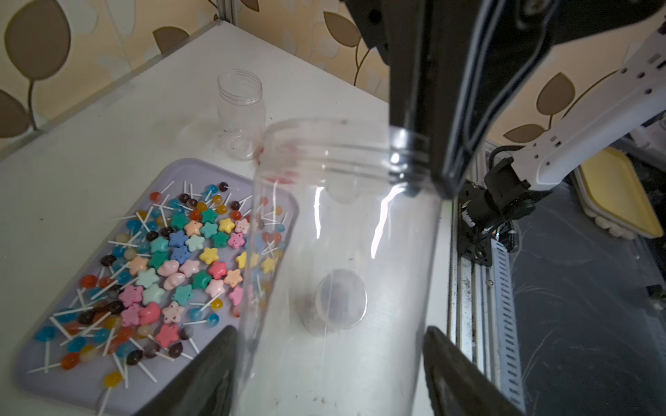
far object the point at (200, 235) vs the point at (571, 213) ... point at (571, 213)
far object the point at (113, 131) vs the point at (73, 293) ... point at (113, 131)
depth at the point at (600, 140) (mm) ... 308
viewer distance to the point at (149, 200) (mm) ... 348
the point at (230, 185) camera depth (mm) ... 397
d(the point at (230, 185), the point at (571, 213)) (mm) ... 835
